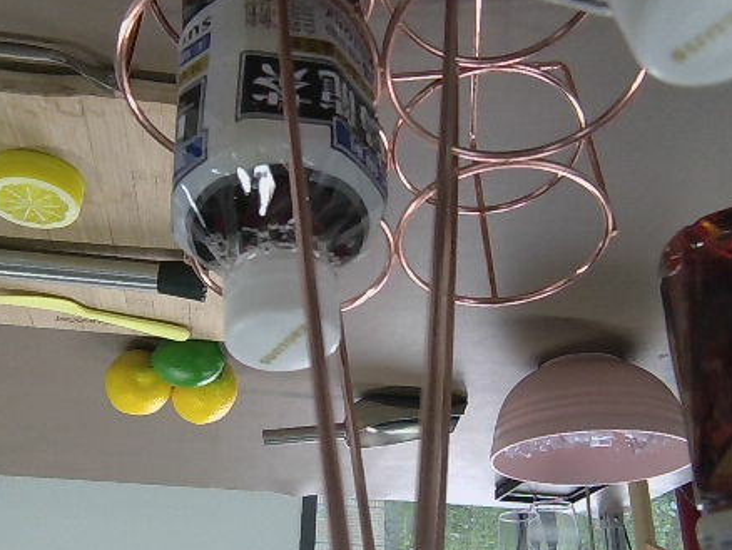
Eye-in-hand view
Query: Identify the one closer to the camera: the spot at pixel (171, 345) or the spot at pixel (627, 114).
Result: spot at pixel (627, 114)
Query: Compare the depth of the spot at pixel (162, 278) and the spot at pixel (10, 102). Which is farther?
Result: spot at pixel (162, 278)
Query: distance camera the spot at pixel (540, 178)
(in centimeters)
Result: 52.0
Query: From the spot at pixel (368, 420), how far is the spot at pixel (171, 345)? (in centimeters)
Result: 24.0
